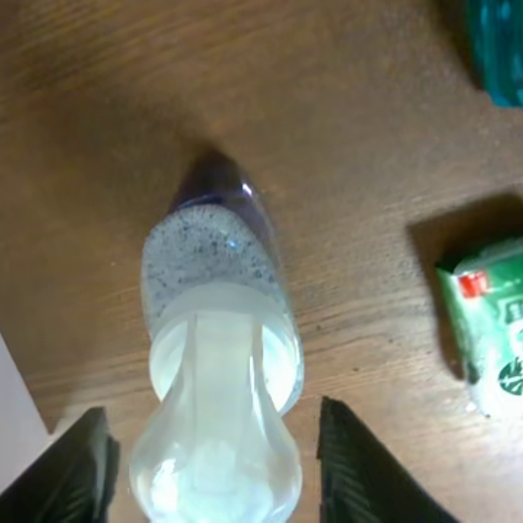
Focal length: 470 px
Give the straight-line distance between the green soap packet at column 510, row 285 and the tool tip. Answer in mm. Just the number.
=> 186
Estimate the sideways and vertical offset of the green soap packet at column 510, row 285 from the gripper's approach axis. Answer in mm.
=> right by 142, down by 27
